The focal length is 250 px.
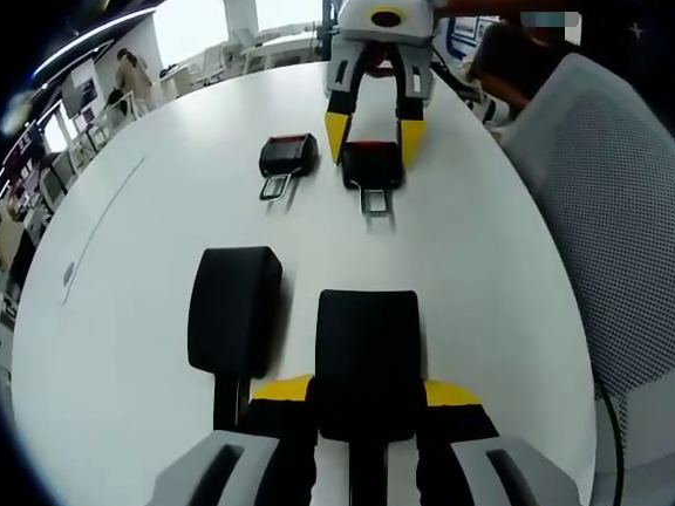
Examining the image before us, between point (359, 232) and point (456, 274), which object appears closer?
point (456, 274)

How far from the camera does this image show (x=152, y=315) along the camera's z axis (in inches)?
6.35

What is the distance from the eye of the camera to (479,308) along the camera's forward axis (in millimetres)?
146

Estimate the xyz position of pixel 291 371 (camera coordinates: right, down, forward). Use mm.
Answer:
(-29, 71, 135)

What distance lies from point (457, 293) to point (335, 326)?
0.304 ft

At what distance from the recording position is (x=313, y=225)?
195mm

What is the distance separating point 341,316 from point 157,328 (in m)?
0.156

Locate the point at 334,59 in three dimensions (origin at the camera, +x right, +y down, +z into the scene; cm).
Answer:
(-0.8, -18.4, 18.3)

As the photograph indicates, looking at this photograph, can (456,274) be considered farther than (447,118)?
No

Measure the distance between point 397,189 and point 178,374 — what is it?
233 millimetres

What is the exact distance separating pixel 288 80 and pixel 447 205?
18.31 inches

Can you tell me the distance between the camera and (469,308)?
14.7 cm

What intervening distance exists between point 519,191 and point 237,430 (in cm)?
29.5

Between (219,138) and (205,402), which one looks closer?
(205,402)

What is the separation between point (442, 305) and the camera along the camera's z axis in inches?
5.92

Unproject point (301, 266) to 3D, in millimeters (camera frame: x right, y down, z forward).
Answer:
(-25, 10, 176)

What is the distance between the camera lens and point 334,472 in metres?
0.098

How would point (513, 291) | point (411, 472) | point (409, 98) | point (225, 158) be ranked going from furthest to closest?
point (225, 158) > point (409, 98) > point (513, 291) > point (411, 472)

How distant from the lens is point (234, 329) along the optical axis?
0.402 feet

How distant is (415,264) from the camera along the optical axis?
169 millimetres

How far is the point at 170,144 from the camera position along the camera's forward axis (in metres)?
0.335

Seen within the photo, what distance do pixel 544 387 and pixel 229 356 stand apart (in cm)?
20.3

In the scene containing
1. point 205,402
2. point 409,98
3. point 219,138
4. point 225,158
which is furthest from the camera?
point 219,138
